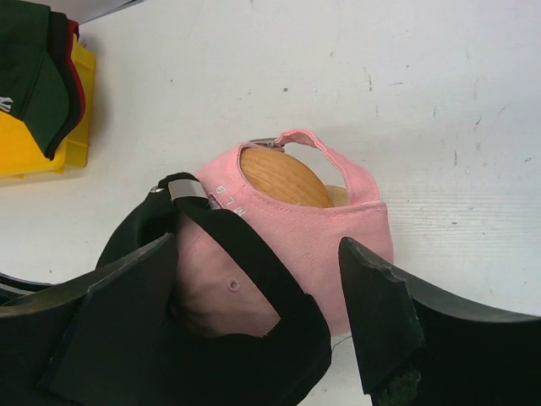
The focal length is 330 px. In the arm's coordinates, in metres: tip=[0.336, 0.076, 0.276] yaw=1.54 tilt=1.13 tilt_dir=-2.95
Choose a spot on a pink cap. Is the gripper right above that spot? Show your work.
Pink cap: pixel (321, 228)
Where the gripper would land: (288, 250)
Offset right in the image ≈ 0.017 m
Offset up in the image ≈ 0.012 m
Image right, in the arm's axes = (cos(yaw), sin(yaw)) = (cos(1.54), sin(1.54)) = (0.031, 1.000)
Image up, in the arm's axes = (-sin(yaw), cos(yaw)) = (-1.000, 0.031)
Move = offset right · image right + offset up · image up = 0.017 · (0.031, 1.000) + 0.012 · (-1.000, 0.031) = (-0.011, 0.017) m
Goal = tip + move = (0.336, 0.076) + (-0.011, 0.017) = (0.325, 0.093) m
Length of the move = √((-0.011)² + 0.017²) = 0.02025 m
Lined up (within 0.02 m)? 0.02025 ≥ 0.02, so no
